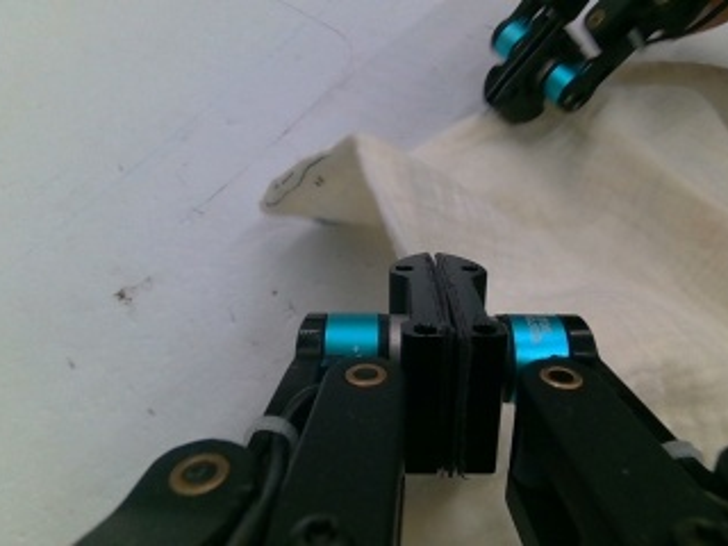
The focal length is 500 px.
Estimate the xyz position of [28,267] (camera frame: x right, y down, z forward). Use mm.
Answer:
(-119, -2, 179)

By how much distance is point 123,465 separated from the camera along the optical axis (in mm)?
149

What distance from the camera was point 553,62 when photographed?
193 millimetres

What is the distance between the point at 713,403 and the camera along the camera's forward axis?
14.6 cm

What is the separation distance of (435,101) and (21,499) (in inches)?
8.49

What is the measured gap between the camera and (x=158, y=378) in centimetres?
16.2

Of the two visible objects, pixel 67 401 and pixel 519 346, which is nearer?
pixel 519 346

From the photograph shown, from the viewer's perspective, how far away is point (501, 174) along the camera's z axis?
20.5cm

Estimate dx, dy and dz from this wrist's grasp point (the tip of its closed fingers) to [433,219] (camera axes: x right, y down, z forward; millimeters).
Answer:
(10, -26, 58)

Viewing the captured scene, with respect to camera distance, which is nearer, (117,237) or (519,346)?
(519,346)

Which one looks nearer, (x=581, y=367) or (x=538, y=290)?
(x=581, y=367)

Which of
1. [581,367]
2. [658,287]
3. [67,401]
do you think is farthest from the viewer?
[658,287]

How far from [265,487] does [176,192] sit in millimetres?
165

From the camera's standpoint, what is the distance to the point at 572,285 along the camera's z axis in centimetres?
17.7

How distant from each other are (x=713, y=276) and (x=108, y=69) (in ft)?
0.888

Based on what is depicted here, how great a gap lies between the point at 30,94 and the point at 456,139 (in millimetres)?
187

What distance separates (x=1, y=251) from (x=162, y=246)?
0.183ft

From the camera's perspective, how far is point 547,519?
0.069 m

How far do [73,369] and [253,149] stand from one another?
108 millimetres

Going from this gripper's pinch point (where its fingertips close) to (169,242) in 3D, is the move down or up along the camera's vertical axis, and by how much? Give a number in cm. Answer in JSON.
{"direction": "up", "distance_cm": 1.9}

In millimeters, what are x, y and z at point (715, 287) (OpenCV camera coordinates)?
(131, 5, 177)

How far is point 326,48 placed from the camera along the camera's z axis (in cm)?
24.7

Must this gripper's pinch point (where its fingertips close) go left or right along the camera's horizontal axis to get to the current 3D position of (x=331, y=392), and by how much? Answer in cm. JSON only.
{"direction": "left", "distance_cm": 1.9}

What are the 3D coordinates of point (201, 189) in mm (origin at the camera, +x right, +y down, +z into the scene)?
(-65, -33, 200)

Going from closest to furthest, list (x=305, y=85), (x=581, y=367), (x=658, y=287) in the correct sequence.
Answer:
(x=581, y=367), (x=658, y=287), (x=305, y=85)

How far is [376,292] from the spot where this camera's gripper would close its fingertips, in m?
0.069

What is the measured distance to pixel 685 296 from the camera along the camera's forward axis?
17.7cm
